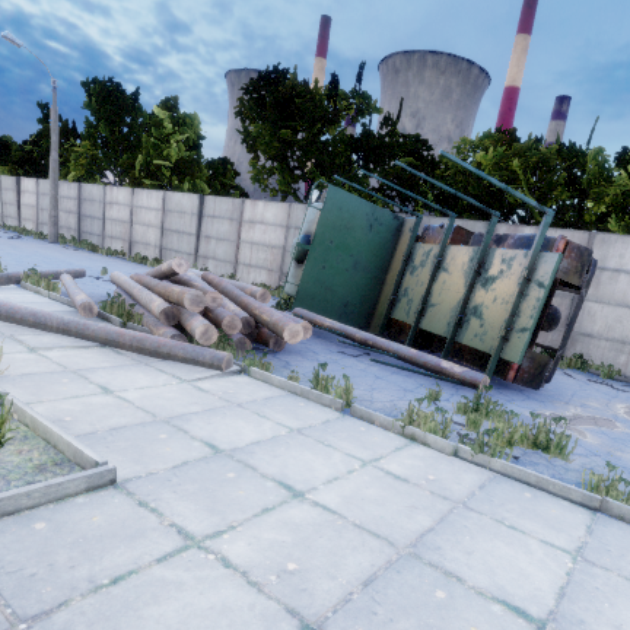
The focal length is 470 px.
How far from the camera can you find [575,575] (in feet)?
9.83

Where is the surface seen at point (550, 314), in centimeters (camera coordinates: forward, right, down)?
(867, 458, 0)

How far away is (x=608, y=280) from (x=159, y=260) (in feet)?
67.3

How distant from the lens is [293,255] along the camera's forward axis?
1345 cm

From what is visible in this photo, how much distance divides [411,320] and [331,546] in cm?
863

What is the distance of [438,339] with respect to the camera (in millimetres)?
10537

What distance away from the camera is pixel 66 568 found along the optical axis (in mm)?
2647

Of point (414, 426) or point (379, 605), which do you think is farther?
point (414, 426)

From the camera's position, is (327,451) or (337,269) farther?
(337,269)

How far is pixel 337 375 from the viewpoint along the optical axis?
7.90 meters

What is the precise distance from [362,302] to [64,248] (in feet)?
68.6

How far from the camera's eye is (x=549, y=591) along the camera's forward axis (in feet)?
9.18

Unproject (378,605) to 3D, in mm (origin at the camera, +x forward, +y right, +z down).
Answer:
(2538, 376, 1718)

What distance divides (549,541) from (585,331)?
432 inches

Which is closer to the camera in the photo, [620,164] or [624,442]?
[624,442]

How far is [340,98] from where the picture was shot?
2474 centimetres

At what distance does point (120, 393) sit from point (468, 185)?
1533cm

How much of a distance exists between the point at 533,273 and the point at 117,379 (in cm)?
687

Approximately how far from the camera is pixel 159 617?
233 centimetres

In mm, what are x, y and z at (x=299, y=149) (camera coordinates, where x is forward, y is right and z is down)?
(21495, -511, -7025)

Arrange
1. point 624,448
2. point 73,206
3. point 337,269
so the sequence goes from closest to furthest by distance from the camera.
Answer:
1. point 624,448
2. point 337,269
3. point 73,206

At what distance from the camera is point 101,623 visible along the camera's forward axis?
2269 millimetres

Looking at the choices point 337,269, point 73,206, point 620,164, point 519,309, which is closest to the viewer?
point 519,309
